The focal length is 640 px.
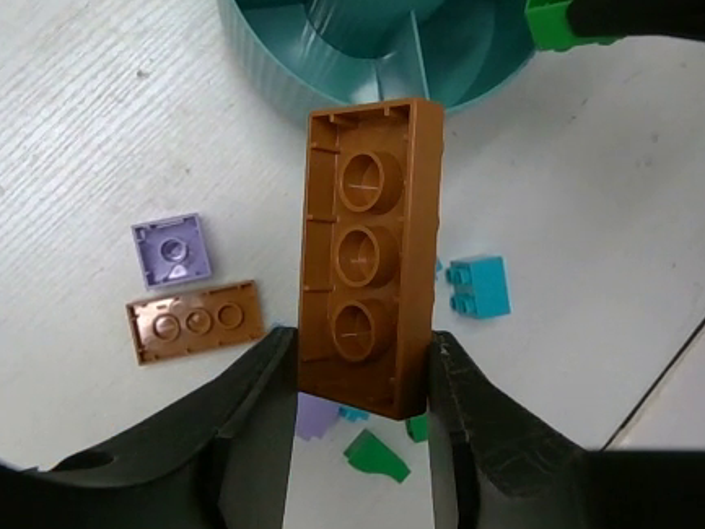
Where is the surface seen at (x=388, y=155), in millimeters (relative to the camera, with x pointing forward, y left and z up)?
(131, -7, 22)

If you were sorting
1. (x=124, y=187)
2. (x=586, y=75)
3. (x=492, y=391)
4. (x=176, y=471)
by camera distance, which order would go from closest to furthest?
(x=176, y=471)
(x=492, y=391)
(x=124, y=187)
(x=586, y=75)

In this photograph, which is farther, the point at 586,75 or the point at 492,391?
the point at 586,75

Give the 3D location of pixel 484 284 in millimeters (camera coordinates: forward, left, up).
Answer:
(338, -70, -10)

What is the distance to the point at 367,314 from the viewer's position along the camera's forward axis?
0.437 ft

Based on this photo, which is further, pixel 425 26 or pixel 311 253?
pixel 425 26

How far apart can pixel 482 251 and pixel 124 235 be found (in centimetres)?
19.6

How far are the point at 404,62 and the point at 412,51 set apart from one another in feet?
0.042

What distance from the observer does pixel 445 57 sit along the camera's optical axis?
0.339 metres

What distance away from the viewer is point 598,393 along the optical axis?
388 mm

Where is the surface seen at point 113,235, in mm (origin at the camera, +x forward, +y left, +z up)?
(332, 122, 15)

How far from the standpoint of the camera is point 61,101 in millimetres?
325

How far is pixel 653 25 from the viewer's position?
0.192 metres

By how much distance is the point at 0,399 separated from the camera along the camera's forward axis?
1.063 feet

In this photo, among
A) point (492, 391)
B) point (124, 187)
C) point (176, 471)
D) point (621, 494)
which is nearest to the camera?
point (621, 494)

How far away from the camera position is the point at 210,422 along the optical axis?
9.1 cm

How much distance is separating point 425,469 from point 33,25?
0.313 meters

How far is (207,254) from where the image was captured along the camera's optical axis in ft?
1.050

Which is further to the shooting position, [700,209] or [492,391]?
[700,209]

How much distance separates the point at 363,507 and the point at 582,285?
0.184 metres

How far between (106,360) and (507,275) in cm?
22.5

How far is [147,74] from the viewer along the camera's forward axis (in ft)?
1.090

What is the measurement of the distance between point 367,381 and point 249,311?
208 millimetres
